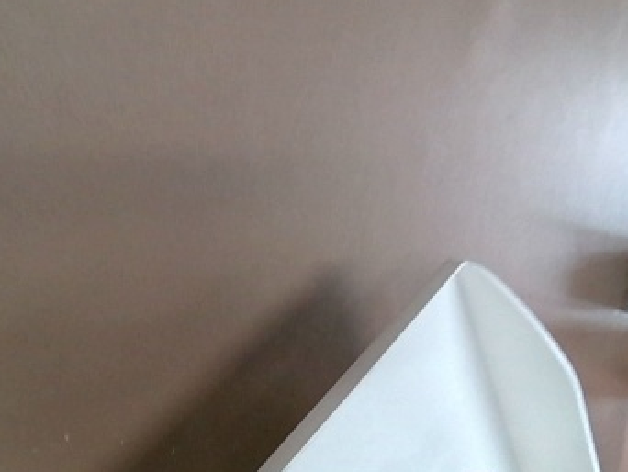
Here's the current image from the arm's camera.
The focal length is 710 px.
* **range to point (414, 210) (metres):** 0.477
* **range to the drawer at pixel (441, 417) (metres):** 0.412
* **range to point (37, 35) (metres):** 0.279
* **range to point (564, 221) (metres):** 0.642
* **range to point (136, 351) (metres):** 0.342
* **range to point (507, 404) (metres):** 0.446
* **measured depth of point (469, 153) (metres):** 0.510
